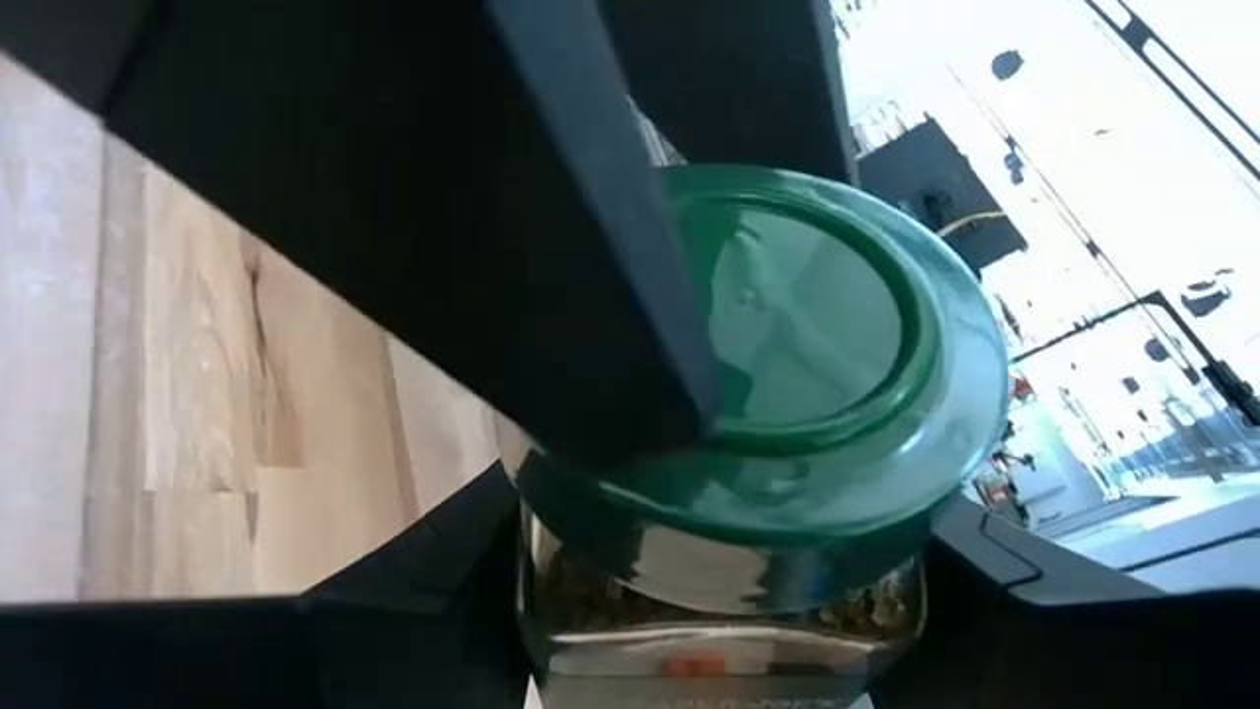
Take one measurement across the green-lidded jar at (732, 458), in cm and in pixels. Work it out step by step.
True span ≈ 4.8 cm
Edge pixels: (646, 595), (891, 207)
Span in the image = √((891 - 646)² + (595 - 207)²) = 459 px
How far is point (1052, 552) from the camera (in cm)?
6.7
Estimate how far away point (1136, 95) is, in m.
2.662
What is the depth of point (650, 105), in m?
0.090
